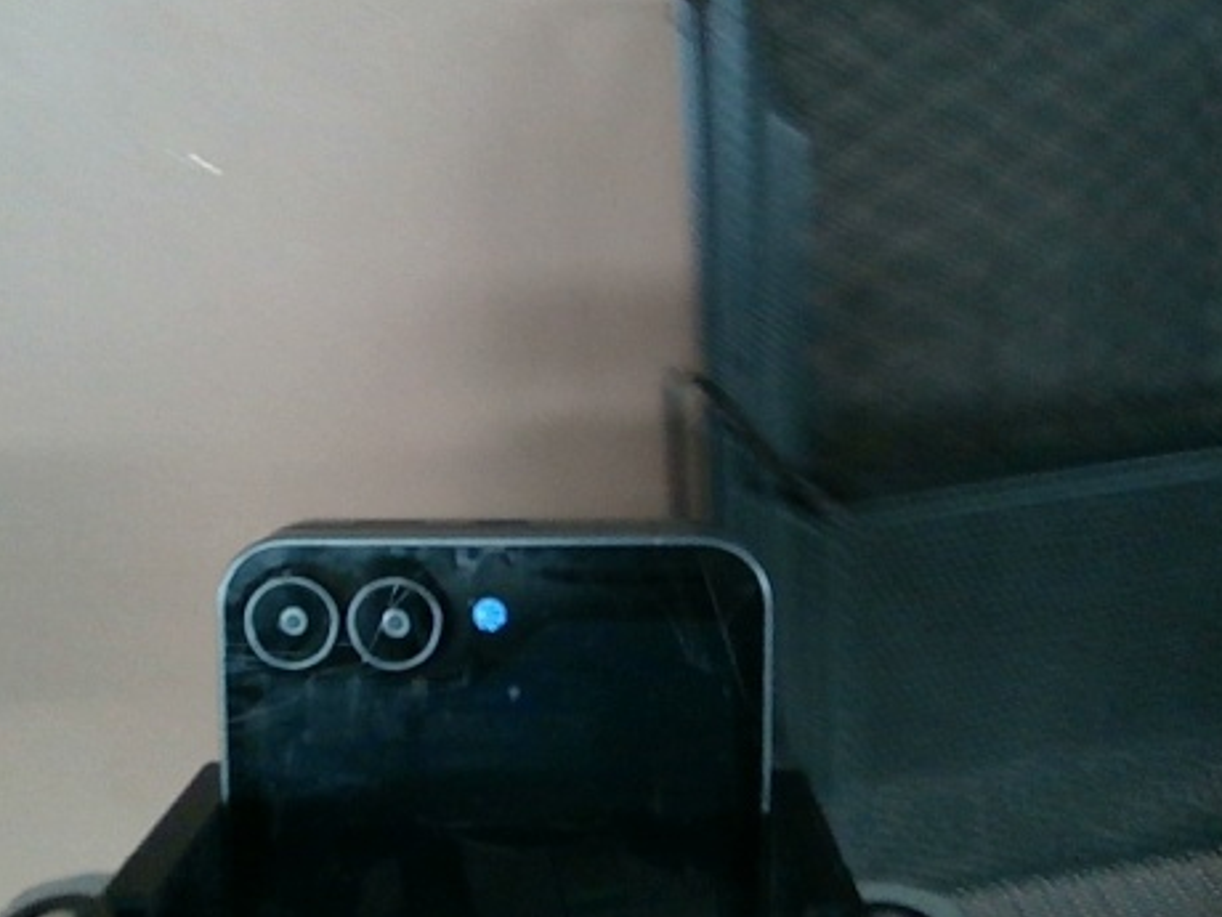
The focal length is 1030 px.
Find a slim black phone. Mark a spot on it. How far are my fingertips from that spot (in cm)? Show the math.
Where the fingertips would meet: at (512, 809), depth ≈ 16.4 cm
Slim black phone: at (500, 729), depth ≈ 13.7 cm
Forward = object depth − fingertip depth = 13.7 − 16.4 = -2.7 cm
Right of the fingertips ≈ 0.0 cm
Down from the fingertips ≈ -2.0 cm
Straight-line distance = √(forward² + right² + down²) = √((-2.7)² + 0.0² + (-2.0)²) = 3.4 cm
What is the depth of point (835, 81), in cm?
35.5
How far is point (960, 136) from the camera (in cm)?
36.5
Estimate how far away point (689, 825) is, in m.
0.138
